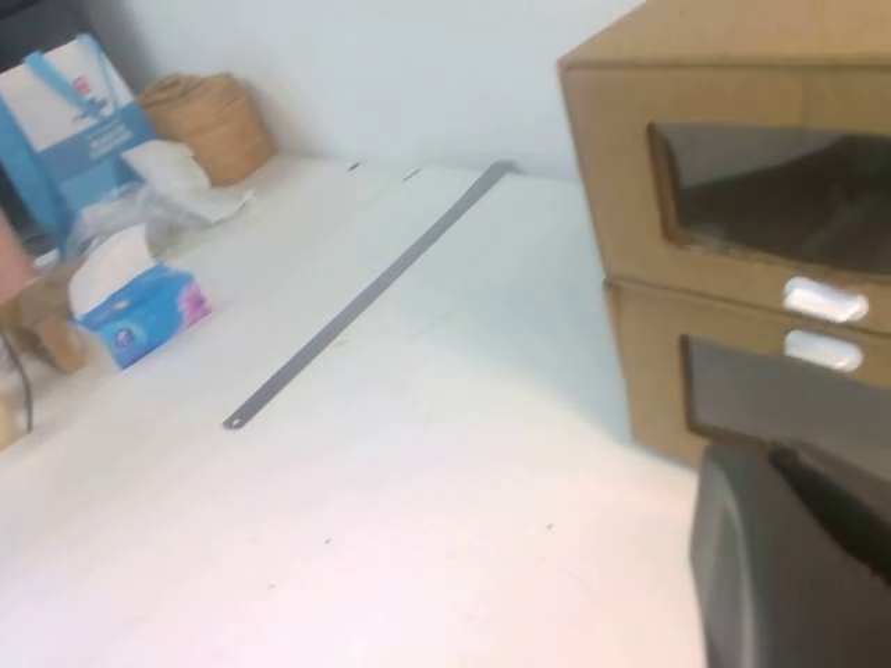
Prompt: 20 centimetres wide hole, the woven basket at <205, 112> pass or not
Response: yep

Prompt: Measure longest side of the blue tissue pack at <162, 302>.
Response: I make the blue tissue pack at <162, 302> about 12.8 centimetres.

Prompt: Quick check: width of the blue tissue pack at <162, 302>?
Response: Around 8.1 centimetres, I'd say.

Prompt: Figure out the length of the woven basket at <205, 112>.
Response: 22.2 centimetres.

Prompt: dist the long grey metal strip at <493, 174> to the blue tissue pack at <162, 302>?
Response: Approximately 45.7 centimetres.

Prompt: What is the depth value of the woven basket at <205, 112>?
Response: It's roughly 137.9 centimetres from the lens.

